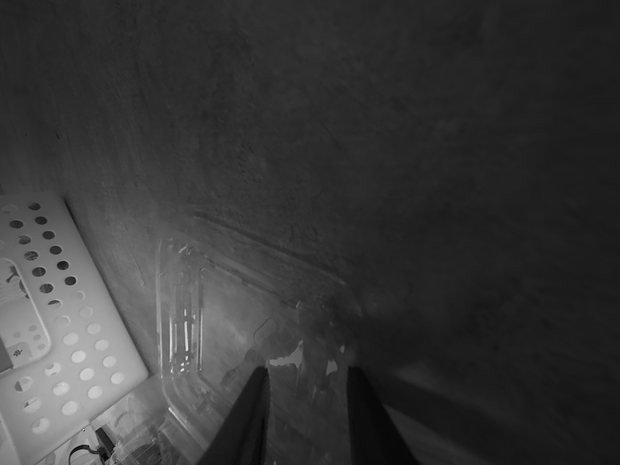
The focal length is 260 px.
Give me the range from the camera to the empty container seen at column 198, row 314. The empty container seen at column 198, row 314 is at a depth of 6.3 inches.
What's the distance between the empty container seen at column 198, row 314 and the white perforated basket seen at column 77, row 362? Between the empty container seen at column 198, row 314 and the white perforated basket seen at column 77, row 362, the distance is 5.4 inches.
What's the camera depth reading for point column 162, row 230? Measured from the camera, point column 162, row 230 is 6.2 inches away.
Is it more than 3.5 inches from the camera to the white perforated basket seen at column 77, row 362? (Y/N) Y.
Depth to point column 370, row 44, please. From the lens, point column 370, row 44 is about 2.7 inches away.
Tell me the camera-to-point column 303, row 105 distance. The range from the camera to point column 303, row 105 is 3.3 inches.
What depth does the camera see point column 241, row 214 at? Relative to the camera, point column 241, row 214 sits at a depth of 4.5 inches.
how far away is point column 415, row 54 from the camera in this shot Point column 415, row 54 lies at roughly 2.5 inches from the camera.
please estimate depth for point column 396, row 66 Point column 396, row 66 lies at roughly 2.6 inches from the camera.
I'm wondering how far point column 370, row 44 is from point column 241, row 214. The distance from point column 241, row 214 to point column 370, row 44 is 2.9 inches.
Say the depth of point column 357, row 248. The estimated depth of point column 357, row 248 from the camera is 3.4 inches.
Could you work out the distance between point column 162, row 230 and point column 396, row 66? Measured in 3D, the distance from point column 162, row 230 to point column 396, row 66 is 5.9 inches.
